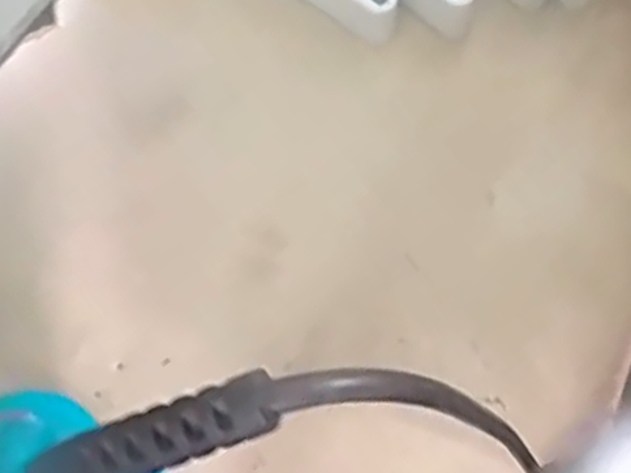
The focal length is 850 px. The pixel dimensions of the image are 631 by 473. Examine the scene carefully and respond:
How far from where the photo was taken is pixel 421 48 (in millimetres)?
516

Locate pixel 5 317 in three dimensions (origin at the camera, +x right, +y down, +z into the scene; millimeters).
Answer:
(-158, 40, 469)

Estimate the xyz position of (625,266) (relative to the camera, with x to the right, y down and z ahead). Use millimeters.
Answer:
(172, 17, 454)

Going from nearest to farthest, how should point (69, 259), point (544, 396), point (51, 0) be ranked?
1. point (544, 396)
2. point (69, 259)
3. point (51, 0)

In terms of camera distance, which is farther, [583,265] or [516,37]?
[516,37]

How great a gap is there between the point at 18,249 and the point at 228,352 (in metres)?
0.131

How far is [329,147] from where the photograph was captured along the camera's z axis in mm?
488

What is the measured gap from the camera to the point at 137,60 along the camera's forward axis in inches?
20.20

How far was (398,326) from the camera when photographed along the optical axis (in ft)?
1.456

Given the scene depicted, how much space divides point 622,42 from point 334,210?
0.213 metres

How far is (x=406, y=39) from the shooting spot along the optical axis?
0.519 meters

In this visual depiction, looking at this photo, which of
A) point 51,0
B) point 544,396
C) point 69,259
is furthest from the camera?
point 51,0

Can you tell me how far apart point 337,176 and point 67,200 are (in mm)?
151

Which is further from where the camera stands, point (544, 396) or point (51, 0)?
point (51, 0)

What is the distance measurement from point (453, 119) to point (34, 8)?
0.887ft

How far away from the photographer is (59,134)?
0.505 metres

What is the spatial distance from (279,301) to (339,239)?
46 mm

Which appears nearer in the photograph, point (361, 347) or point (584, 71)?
point (361, 347)

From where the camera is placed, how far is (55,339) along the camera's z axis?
1.517 ft

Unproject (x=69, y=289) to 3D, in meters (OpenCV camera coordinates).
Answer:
(-0.128, 0.027, 0.475)

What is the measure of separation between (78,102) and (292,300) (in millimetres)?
175

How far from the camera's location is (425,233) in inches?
18.37

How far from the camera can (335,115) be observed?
49.7 cm
